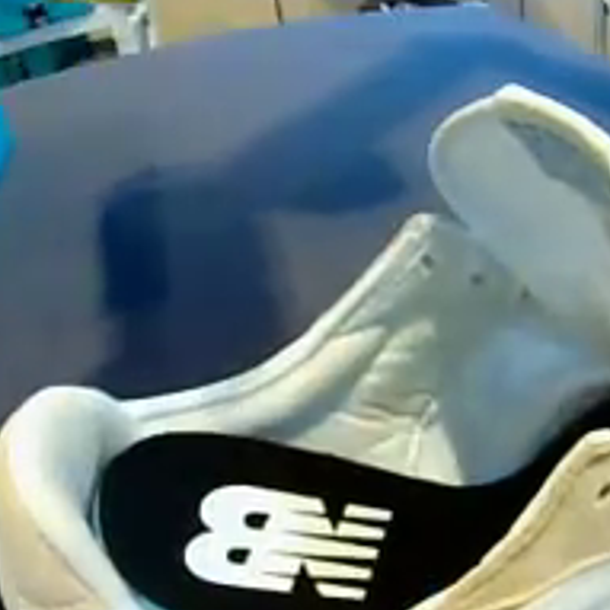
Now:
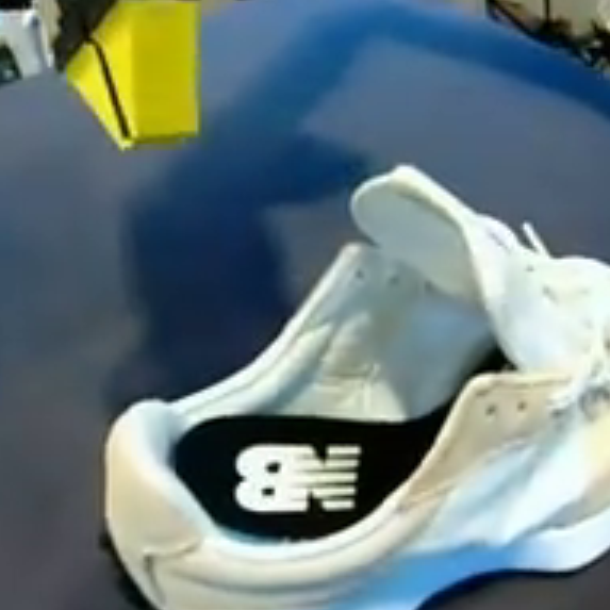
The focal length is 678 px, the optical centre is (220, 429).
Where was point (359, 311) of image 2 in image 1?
[420, 316]
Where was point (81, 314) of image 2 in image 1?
[98, 297]
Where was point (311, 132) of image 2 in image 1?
[389, 151]
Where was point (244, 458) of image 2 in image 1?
[215, 500]
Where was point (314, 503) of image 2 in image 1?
[305, 583]
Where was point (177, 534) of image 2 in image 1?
[65, 599]
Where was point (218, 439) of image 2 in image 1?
[182, 465]
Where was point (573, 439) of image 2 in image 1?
out of view
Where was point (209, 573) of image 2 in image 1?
out of view
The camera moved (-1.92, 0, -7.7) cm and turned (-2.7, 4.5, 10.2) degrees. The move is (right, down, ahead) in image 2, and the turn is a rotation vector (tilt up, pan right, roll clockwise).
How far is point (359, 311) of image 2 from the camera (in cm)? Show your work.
In image 1: (420, 316)
Lens distortion: too large to triangulate
Estimated depth ~ 24.1 cm
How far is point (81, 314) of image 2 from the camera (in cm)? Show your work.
In image 1: (98, 297)
Lens distortion: small
Without the rotation = (98, 297) rotated by (2.7, -4.5, -10.2) degrees = (16, 290)
Parallax in x = 16 - 81 = -65 px
Pixels from centre = 16 - 220 = -204 px
Depth = (focal length * move right - pixels from centre * move ahead) / parallax = (678 * (-1.92) - (-204) * (-7.7)) / (-65) = (-1301.76 - 1570.8) / (-65) = -2872.56 / (-65) = 44.2 cm
